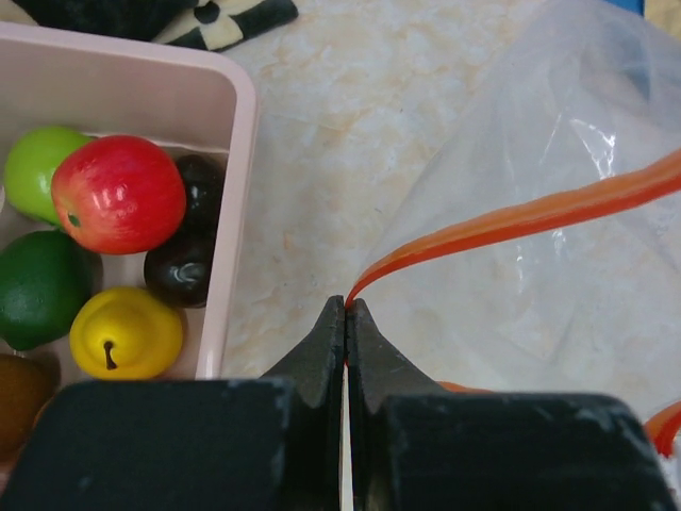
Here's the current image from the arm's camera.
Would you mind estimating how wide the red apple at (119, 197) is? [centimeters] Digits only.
7.9
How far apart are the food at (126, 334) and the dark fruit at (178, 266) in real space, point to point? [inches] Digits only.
2.4
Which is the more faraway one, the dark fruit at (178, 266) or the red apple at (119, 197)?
dark fruit
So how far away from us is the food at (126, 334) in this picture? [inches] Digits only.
10.5
